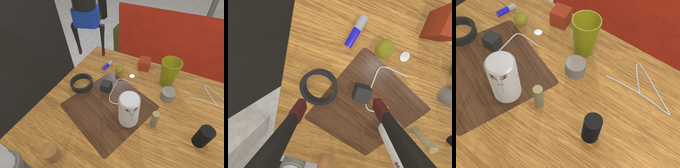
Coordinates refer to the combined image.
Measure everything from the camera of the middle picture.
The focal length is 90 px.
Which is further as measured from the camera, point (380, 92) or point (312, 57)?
point (380, 92)

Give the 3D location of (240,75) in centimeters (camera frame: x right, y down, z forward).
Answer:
(-42.6, -3.6, 40.5)

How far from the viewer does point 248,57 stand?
412 mm

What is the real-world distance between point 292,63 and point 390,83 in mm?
258

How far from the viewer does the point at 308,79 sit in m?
0.252

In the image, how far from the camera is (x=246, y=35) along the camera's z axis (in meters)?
0.371

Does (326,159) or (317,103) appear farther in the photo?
(326,159)

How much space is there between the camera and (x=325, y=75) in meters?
0.221

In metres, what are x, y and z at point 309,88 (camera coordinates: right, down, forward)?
(-0.084, 0.011, 0.260)

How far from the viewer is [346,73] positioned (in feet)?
0.800

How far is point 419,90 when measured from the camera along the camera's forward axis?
25.7 cm

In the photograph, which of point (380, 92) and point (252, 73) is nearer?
point (380, 92)

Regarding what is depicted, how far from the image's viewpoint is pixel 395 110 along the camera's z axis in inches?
11.03

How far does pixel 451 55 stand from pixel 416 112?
16.8cm

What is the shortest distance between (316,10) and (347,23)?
6.8 cm

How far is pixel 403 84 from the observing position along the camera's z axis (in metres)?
0.251

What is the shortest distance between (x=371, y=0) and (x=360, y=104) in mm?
243
